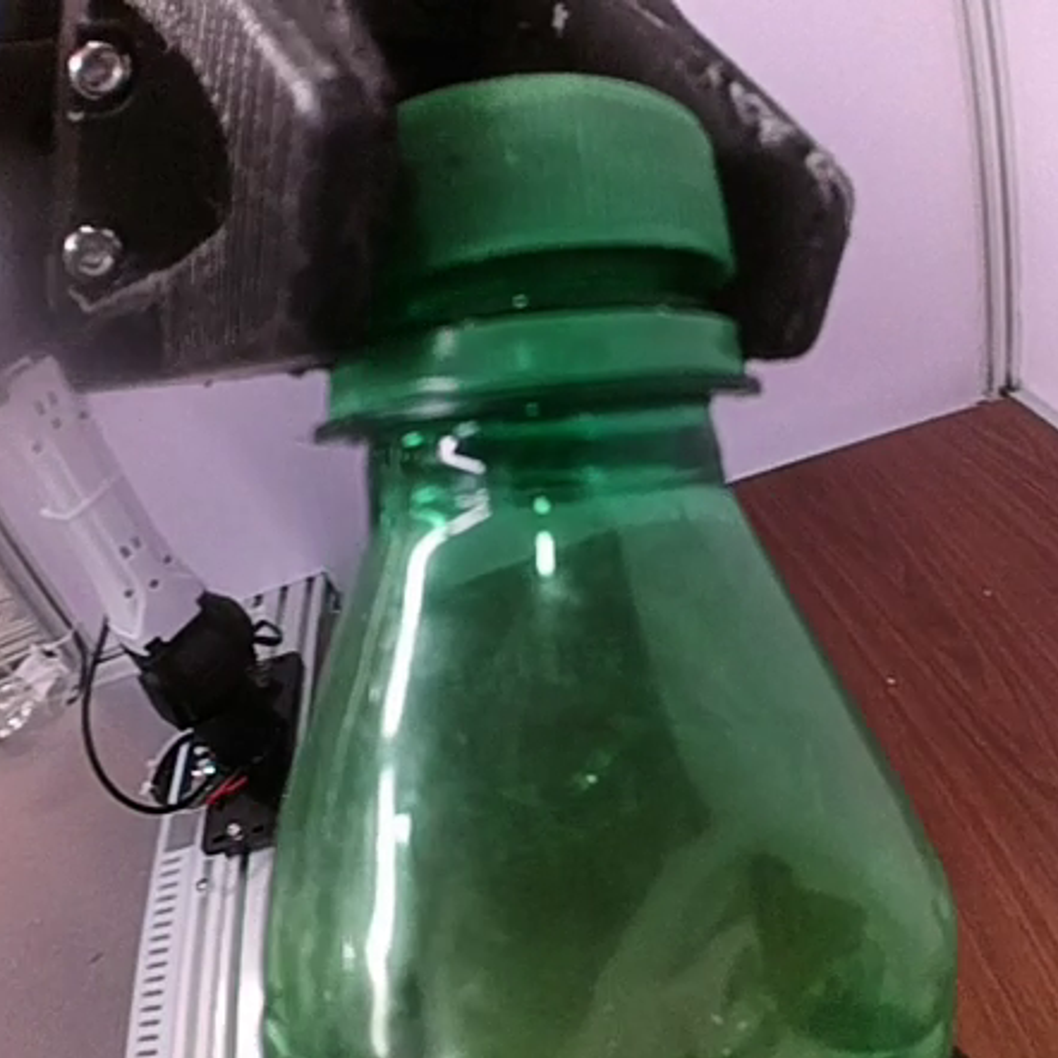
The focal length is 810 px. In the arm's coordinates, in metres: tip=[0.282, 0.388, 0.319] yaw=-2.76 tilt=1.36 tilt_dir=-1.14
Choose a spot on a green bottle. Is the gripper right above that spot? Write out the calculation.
Green bottle: at (611, 896)
Spot straight below the gripper: (622, 1004)
Error right in the image ≈ 0.011 m
Error up in the image ≈ -0.015 m (measured parallel to the ground, though from here the point appears above the landing spot)
Image right, in the arm's axes = (cos(yaw), sin(yaw)) = (cos(-2.76), sin(-2.76)) = (-0.928, -0.372)
Image up, in the arm's axes = (-sin(yaw), cos(yaw)) = (0.372, -0.928)
Move = error right · image right + error up · image up = 0.011 · (-0.928, -0.372) + (-0.015) · (0.372, -0.928) = (-0.016, 0.010) m
Goal = tip + move = (0.282, 0.388) + (-0.016, 0.010) = (0.266, 0.398) m
Length of the move = √((-0.016)² + 0.010²) = 0.019 m
Lined up (within 0.02 m)? 0.019 < 0.02, so yes
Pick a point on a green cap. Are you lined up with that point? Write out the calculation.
Green cap: at (542, 240)
Spot straight below the gripper: (622, 1004)
Error right in the image ≈ 0.013 m (measured parallel to the ground, though from here the point appears left of the landing spot)
Error up in the image ≈ 0.012 m
Image right, in the arm's axes = (cos(yaw), sin(yaw)) = (cos(-2.76), sin(-2.76)) = (-0.928, -0.372)
Image up, in the arm's axes = (-sin(yaw), cos(yaw)) = (0.372, -0.928)
Move = error right · image right + error up · image up = 0.013 · (-0.928, -0.372) + 0.012 · (0.372, -0.928) = (-0.008, -0.016) m
Goal = tip + move = (0.282, 0.388) + (-0.008, -0.016) = (0.274, 0.372) m
Length of the move = √((-0.008)² + (-0.016)²) = 0.018 m
Lined up (within 0.02 m)? 0.018 < 0.02, so yes
